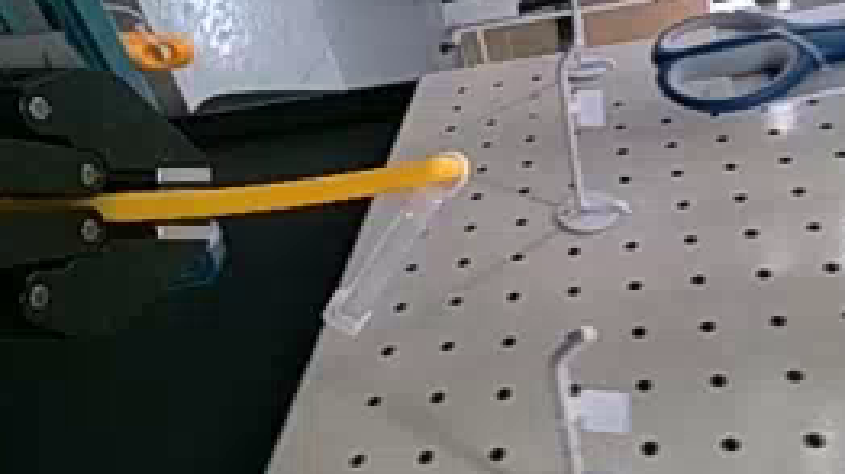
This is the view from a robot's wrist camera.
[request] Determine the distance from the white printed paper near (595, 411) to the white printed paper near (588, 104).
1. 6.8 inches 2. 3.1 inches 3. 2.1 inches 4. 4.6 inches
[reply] 1
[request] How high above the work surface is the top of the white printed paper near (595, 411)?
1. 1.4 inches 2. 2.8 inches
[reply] 2
